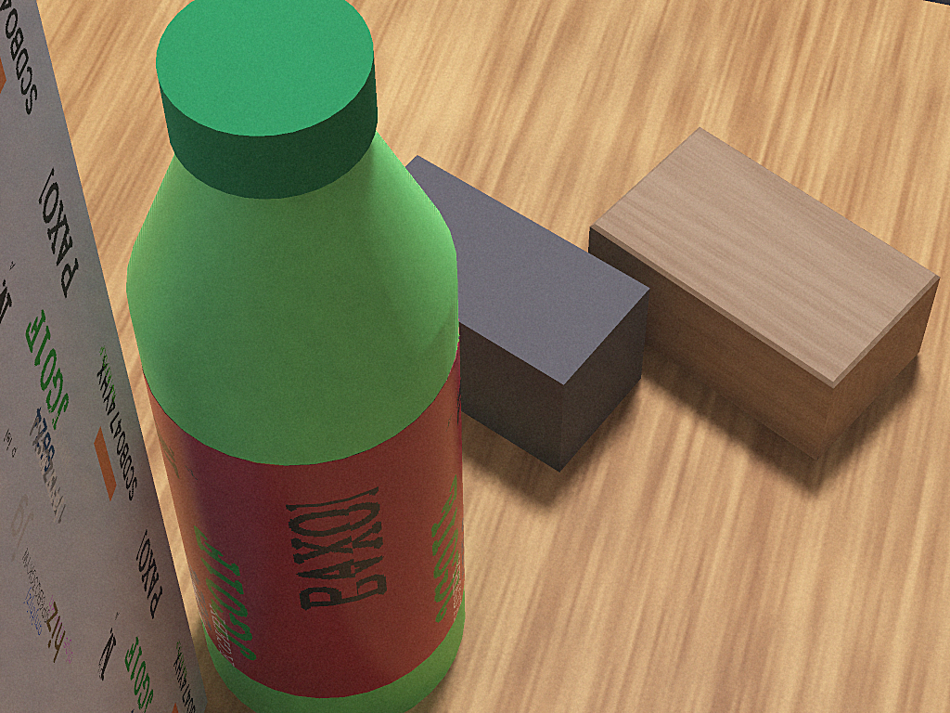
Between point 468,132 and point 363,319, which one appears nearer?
point 363,319

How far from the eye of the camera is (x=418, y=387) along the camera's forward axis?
0.324m

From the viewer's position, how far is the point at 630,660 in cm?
41.0

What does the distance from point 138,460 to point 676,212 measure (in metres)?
0.153

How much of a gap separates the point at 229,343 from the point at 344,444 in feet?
0.088

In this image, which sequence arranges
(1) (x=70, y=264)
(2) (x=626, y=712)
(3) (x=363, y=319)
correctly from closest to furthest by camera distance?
(1) (x=70, y=264), (3) (x=363, y=319), (2) (x=626, y=712)

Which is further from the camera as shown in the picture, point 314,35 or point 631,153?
point 631,153

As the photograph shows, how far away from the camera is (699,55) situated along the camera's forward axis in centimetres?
50.5

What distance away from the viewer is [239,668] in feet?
1.286

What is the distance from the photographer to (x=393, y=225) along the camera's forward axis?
0.308 meters

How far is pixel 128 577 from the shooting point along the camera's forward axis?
13.20 inches

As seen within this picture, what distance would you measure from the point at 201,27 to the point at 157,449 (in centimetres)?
16.5

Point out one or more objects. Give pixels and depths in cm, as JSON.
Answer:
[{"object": "block", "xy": [535, 323], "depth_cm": 41.9}]

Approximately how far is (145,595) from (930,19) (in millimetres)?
264

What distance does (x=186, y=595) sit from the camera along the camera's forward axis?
1.376 feet

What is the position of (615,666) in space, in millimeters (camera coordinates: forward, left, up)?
(409, -27, -60)

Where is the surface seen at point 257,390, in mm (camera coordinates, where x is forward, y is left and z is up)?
(311, 32, -5)

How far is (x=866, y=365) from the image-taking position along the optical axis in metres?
0.425
